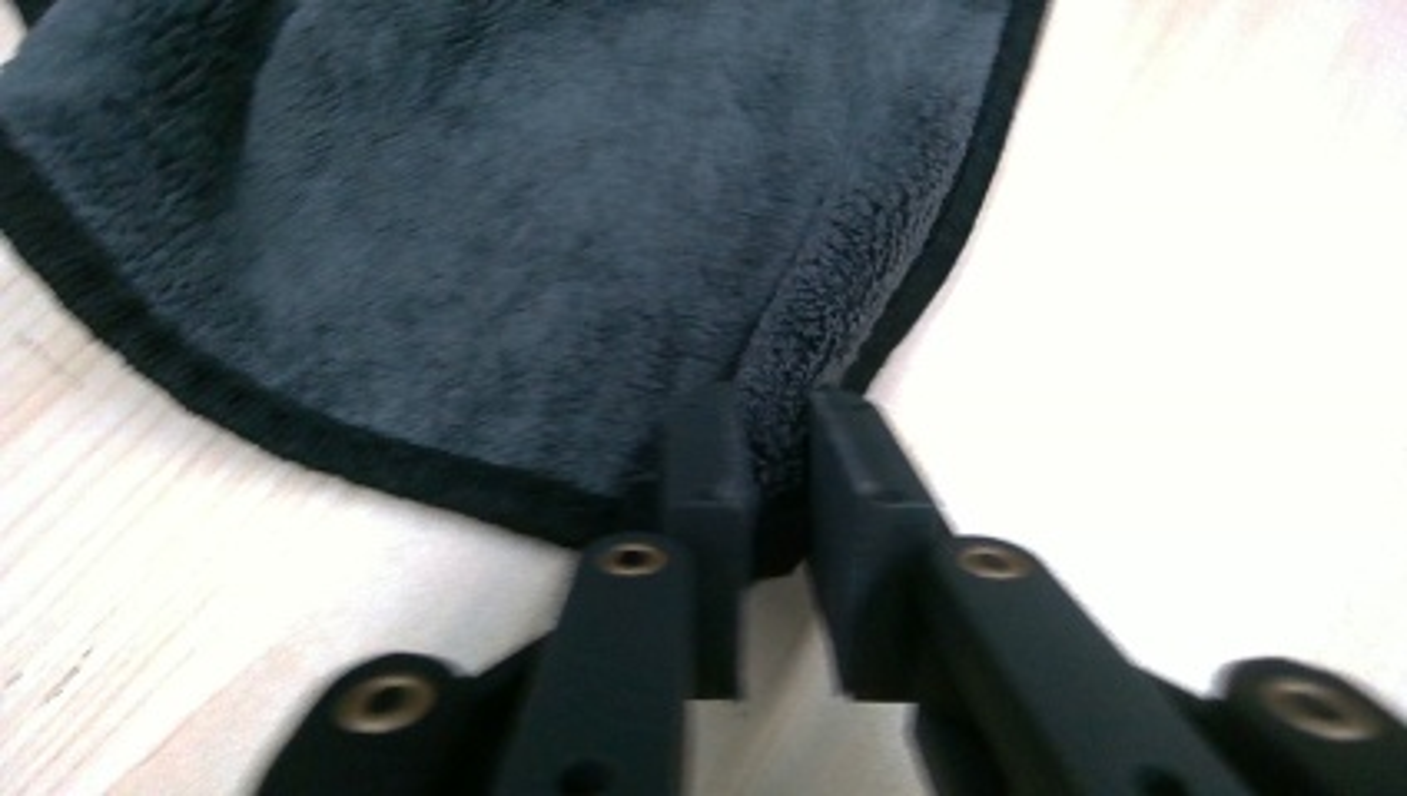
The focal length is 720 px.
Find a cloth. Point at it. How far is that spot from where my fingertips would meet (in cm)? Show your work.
Where the fingertips would meet: at (765, 446), depth ≈ 11.4 cm
Cloth: at (433, 223), depth ≈ 11.5 cm
Forward = object depth - fingertip depth = 11.5 - 11.4 = 0.1 cm
Right of the fingertips ≈ -5.3 cm
Down from the fingertips ≈ -3.6 cm
Total distance = √(forward² + right² + down²) = √(0.1² + (-5.3)² + (-3.6)²) = 6.4 cm
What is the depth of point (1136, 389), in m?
0.119
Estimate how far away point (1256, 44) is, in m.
0.143
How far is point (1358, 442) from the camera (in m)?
0.114
